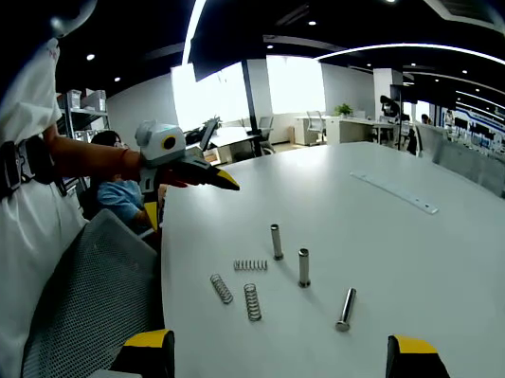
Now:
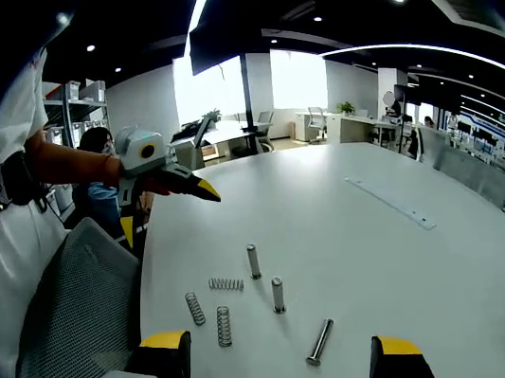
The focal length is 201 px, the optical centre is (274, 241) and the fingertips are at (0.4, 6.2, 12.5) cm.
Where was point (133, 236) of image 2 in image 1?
[157, 220]
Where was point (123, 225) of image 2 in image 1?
[147, 210]
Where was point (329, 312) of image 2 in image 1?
[350, 285]
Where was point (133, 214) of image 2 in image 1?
[156, 201]
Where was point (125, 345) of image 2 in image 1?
[146, 328]
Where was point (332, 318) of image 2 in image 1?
[354, 288]
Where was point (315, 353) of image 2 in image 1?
[343, 318]
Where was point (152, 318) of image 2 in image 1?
[173, 302]
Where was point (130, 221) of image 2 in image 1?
[154, 206]
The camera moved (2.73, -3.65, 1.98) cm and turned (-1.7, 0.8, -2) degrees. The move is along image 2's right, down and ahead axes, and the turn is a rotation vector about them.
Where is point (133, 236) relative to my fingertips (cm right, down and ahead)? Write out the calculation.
Match in image 1: (157, 220)
Lens distortion: too large to triangulate
Estimated depth ≈ 23.1 cm
Right of the camera ≈ -19.7 cm
Down from the camera ≈ -0.7 cm
From the fingertips = (right, down, depth) - fingertips = (-19.7, -0.7, 23.1) - (0.4, 6.2, 12.5) = (-20.1, -6.9, 10.6) cm
Would the fingertips close on that exact spot? no
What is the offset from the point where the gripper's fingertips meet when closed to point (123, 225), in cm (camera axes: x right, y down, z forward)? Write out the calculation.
Match in image 1: (147, 210)
Lens distortion: too large to triangulate
Estimated depth ≈ 22.8 cm
Right of the camera ≈ -21.5 cm
Down from the camera ≈ -2.2 cm
From the fingertips = (right, down, depth) - fingertips = (-21.5, -2.2, 22.8) - (0.4, 6.2, 12.5) = (-21.9, -8.4, 10.3) cm
Would the fingertips close on that exact spot? no
